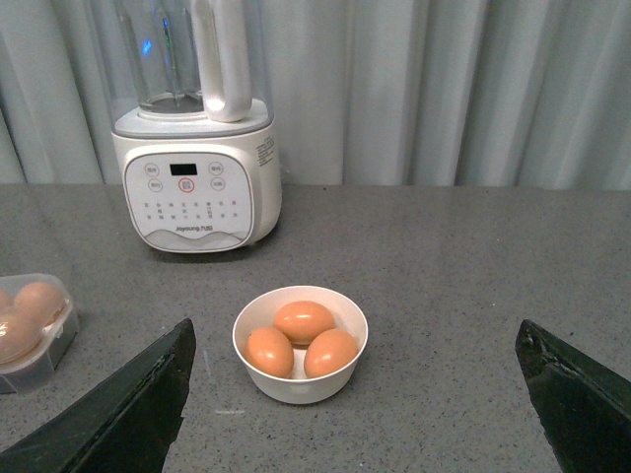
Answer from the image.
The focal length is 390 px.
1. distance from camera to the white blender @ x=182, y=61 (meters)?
0.492 meters
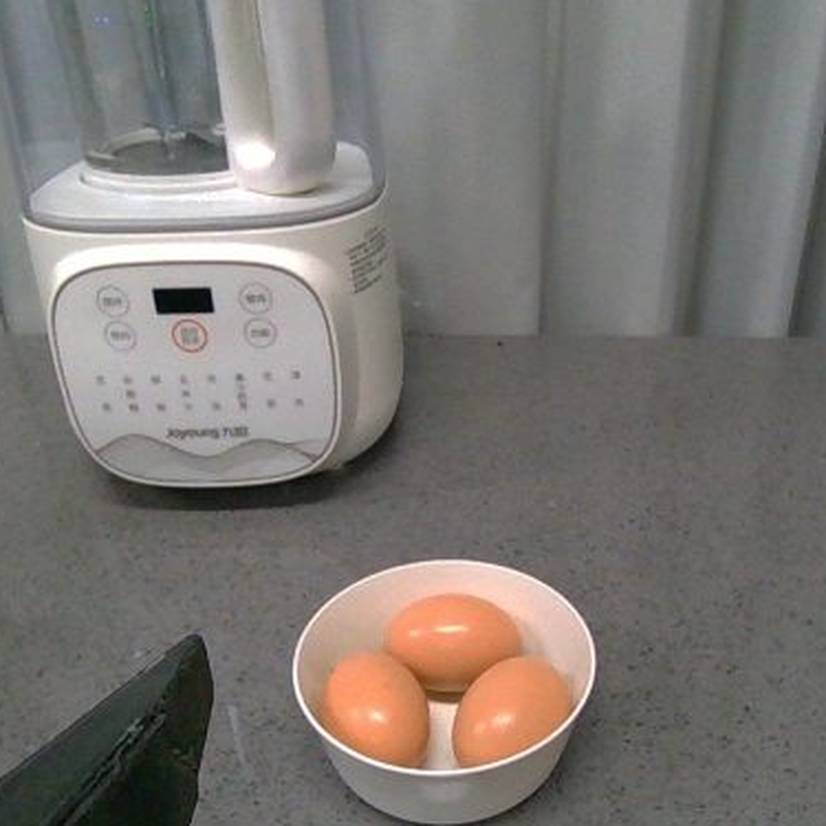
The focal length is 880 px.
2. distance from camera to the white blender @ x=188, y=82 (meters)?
0.497 meters
